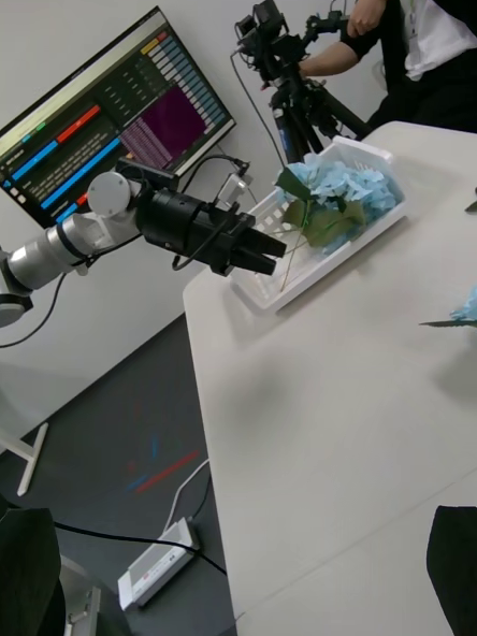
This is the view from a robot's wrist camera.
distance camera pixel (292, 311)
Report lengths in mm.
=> 801mm.
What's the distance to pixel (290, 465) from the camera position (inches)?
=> 22.4in.
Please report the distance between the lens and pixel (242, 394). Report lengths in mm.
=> 731mm.
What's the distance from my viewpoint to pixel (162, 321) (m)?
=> 2.876m.
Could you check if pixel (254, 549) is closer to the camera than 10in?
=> No.
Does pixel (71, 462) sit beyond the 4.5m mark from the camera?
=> No.
